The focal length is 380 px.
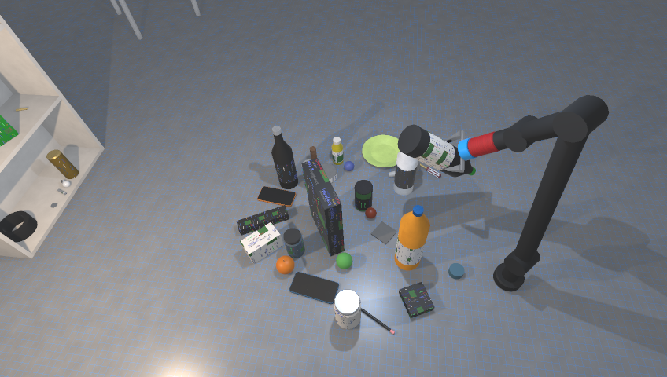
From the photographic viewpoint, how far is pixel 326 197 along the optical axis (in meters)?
1.131

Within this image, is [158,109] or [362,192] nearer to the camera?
[362,192]

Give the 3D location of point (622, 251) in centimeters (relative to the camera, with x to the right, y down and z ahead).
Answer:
(98.6, 21.6, 129.9)

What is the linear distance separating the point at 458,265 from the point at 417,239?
0.254 metres

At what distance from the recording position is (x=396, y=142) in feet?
5.375

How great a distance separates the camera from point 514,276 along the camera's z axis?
3.892ft

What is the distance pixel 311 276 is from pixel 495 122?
107.1 centimetres

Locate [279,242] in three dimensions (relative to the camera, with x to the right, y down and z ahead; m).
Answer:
(-0.191, 0.191, 1.353)

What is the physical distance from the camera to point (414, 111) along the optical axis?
176.6cm

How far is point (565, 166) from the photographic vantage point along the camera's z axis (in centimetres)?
82.7

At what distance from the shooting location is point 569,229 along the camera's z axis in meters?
1.360

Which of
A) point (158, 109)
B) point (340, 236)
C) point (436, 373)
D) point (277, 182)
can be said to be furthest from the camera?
point (158, 109)

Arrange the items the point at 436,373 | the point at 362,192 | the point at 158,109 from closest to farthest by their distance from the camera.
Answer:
1. the point at 436,373
2. the point at 362,192
3. the point at 158,109

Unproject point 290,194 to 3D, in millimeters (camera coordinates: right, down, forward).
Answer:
(-170, 23, 1509)

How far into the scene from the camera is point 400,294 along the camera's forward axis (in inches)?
48.64

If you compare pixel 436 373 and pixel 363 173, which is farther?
pixel 363 173

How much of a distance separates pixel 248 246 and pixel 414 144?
25.53 inches

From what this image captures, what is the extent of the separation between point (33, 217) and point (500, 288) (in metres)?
1.740

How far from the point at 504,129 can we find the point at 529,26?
149.6 centimetres

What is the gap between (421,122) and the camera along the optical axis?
67.86 inches

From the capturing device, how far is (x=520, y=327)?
1.168 meters

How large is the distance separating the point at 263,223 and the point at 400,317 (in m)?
0.584
